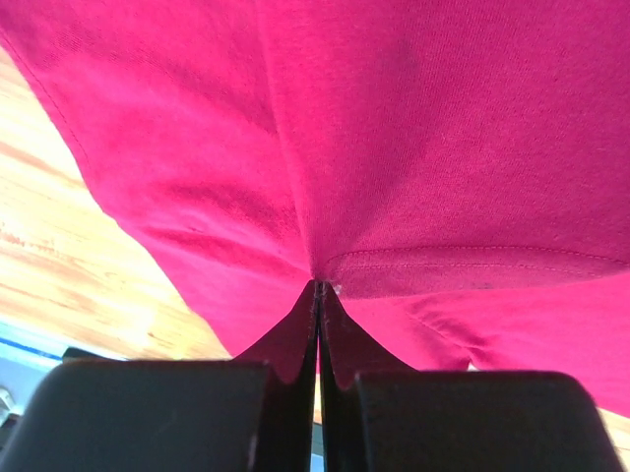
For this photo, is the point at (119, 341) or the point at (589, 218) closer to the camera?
point at (589, 218)
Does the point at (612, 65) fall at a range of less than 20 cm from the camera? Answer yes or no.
Yes.
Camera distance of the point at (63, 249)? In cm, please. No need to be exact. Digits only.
23
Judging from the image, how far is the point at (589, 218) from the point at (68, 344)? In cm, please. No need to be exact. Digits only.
42
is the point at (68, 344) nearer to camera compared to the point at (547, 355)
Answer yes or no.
No.
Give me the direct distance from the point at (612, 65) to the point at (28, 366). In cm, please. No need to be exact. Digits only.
56
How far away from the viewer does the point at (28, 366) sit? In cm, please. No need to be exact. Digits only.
43
